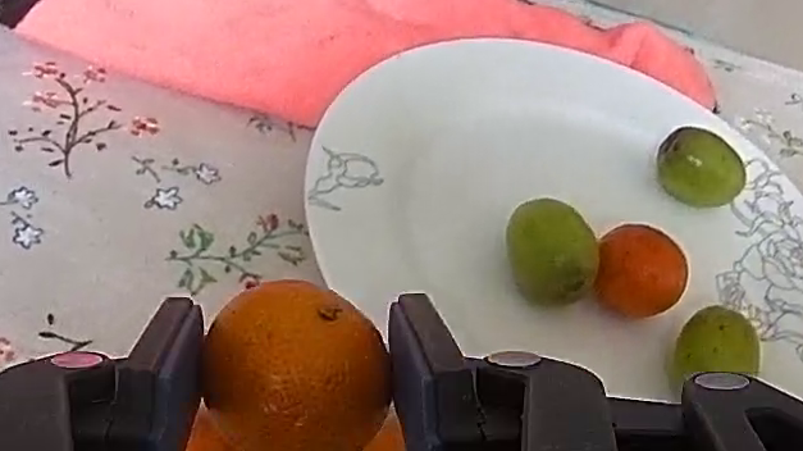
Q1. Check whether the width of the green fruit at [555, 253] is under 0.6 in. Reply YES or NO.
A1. NO

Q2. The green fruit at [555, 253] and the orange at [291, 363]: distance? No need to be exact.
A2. 7 in

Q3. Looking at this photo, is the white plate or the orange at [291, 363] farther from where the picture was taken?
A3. the white plate

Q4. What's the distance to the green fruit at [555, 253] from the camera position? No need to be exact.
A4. 11 in

